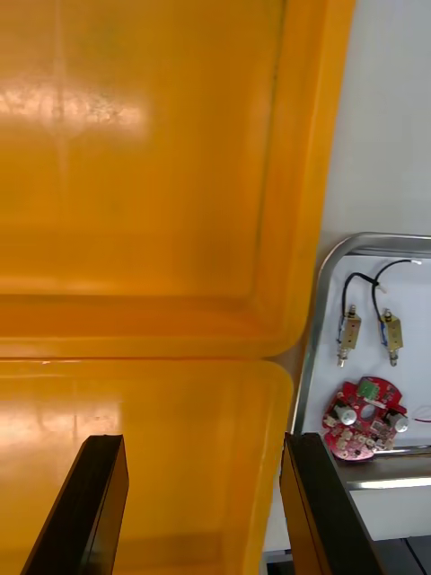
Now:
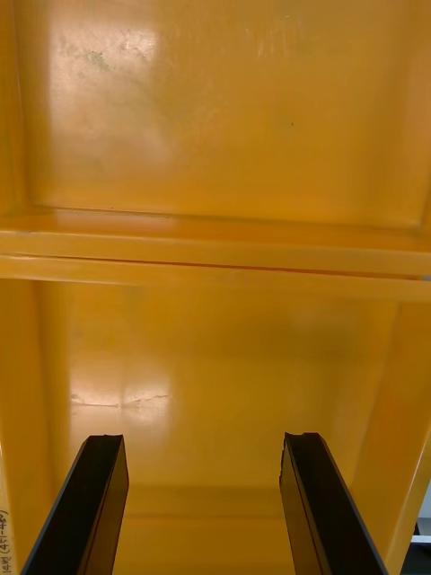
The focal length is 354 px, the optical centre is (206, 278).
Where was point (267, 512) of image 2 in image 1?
[141, 562]
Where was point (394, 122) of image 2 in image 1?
[213, 207]
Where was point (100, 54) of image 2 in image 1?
out of view
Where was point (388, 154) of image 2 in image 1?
[211, 235]
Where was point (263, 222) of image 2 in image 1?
[98, 299]
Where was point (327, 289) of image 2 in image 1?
[136, 373]
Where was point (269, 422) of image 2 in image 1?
[132, 478]
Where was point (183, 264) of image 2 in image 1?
out of view
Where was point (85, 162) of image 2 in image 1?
out of view
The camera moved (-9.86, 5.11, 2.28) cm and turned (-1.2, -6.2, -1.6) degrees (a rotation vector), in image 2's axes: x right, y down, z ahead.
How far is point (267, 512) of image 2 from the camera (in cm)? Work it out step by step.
Match in image 1: (141, 562)
Lens distortion: small
With the camera's turn undone = (141, 562) rotated by (1.2, 6.2, 1.6) degrees = (173, 545)
Disparity in x = 173 - 267 = -94 px
Pixels from centre = 173 - 206 = -33 px
Depth = (focal length * move right - pixels from centre * move ahead) / disparity = (354 * (-9.86) - (-33) * 2.28) / (-94) = (-3490.44 - (-75.24)) / (-94) = -3415.2 / (-94) = 36.3 cm
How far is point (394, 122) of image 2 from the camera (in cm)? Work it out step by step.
Match in image 1: (213, 207)
Lens distortion: small
With the camera's turn undone = (213, 207) rotated by (1.2, 6.2, 1.6) degrees = (254, 199)
Disparity in x = 254 - 394 = -140 px
Pixels from centre = 254 - 206 = 48 px
Depth = (focal length * move right - pixels from centre * move ahead) / disparity = (354 * (-9.86) - 48 * 2.28) / (-140) = (-3490.44 - 109.44) / (-140) = -3599.88 / (-140) = 25.7 cm
